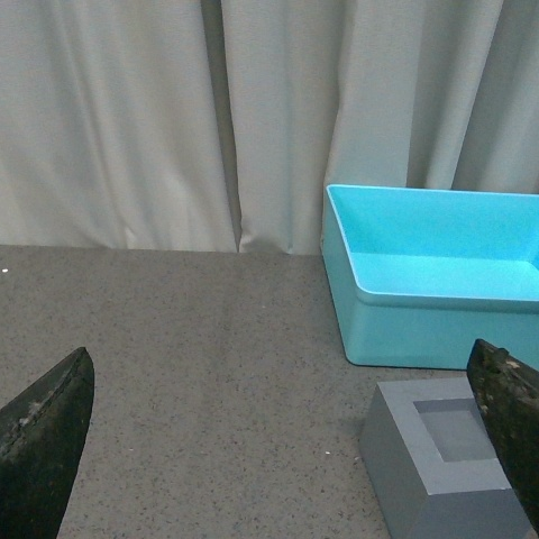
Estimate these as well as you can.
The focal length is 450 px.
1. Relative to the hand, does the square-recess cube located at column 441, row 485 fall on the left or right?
I'm going with right.
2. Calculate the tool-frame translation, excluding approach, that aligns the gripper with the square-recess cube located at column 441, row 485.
You'd move 4.7 in right and 7.2 in down.
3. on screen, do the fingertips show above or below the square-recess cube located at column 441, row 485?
In the image, the fingertips are above the square-recess cube located at column 441, row 485.
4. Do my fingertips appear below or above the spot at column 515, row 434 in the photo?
The fingertips appear above the spot at column 515, row 434 in the photo.
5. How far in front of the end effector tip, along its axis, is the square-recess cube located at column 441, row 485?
Something like 3.7 in.
